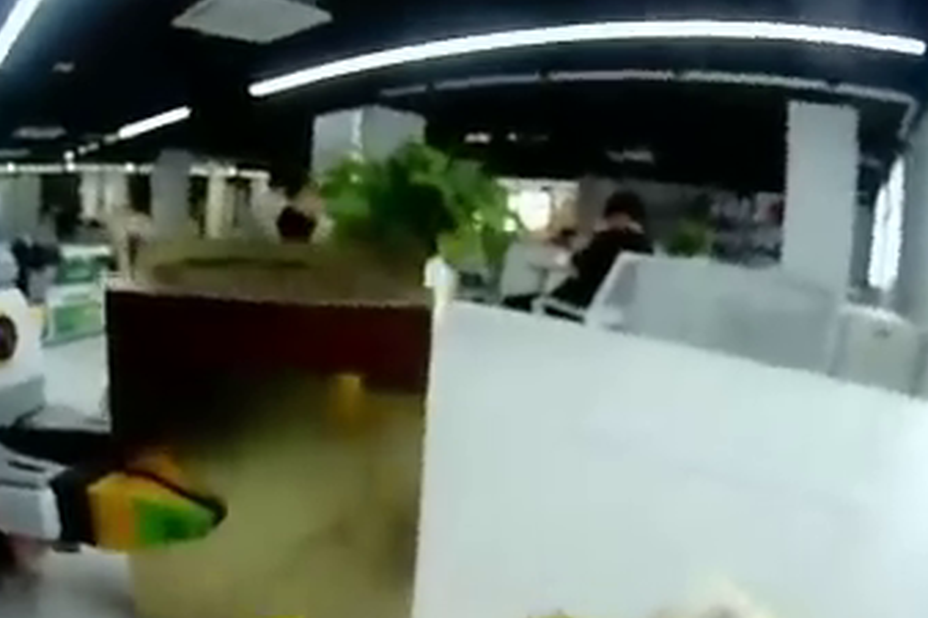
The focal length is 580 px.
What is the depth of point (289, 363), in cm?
19.6
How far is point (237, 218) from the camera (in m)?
5.29
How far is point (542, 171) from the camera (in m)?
5.06
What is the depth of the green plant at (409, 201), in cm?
97.7
